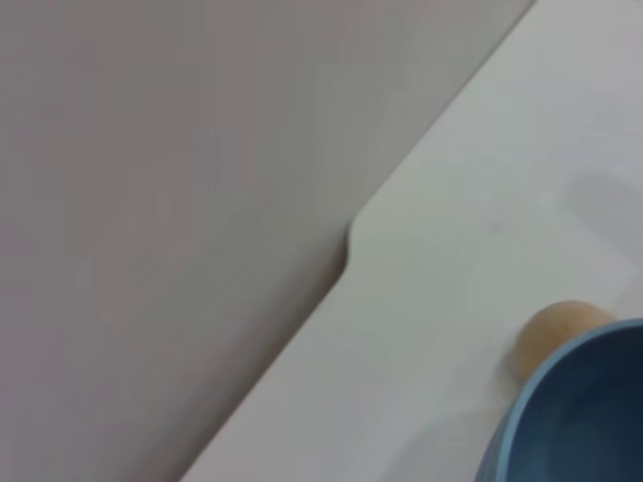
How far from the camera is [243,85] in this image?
0.321 metres

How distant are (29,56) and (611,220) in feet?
1.223

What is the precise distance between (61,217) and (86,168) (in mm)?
23

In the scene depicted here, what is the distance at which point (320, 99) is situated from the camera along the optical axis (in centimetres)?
38.5

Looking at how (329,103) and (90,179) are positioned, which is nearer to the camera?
(90,179)

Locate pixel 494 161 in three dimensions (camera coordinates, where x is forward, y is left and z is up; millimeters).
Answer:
(491, -144, 66)

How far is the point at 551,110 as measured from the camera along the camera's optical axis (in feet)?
1.709

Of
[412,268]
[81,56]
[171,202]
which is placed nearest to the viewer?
[81,56]

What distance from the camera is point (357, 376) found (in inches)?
14.90

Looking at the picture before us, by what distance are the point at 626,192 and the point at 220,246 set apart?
29.5cm

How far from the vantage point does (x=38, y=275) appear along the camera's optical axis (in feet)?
0.850

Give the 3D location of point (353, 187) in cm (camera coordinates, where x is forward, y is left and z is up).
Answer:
(45.8, -2.9, 4.2)

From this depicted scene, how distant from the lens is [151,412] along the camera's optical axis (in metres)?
0.352

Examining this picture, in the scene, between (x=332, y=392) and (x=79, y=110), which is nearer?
(x=79, y=110)

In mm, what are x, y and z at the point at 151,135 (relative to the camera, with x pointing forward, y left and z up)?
(282, 75, 50)

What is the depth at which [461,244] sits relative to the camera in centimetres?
43.7

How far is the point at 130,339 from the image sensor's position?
0.318m

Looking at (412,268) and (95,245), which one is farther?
(412,268)

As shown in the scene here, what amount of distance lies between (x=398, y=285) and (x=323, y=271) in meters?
0.066

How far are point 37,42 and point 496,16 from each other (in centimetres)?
46.5

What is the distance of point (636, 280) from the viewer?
0.390 meters

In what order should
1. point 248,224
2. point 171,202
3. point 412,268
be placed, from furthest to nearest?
point 412,268 > point 248,224 > point 171,202

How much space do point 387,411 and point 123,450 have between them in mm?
151
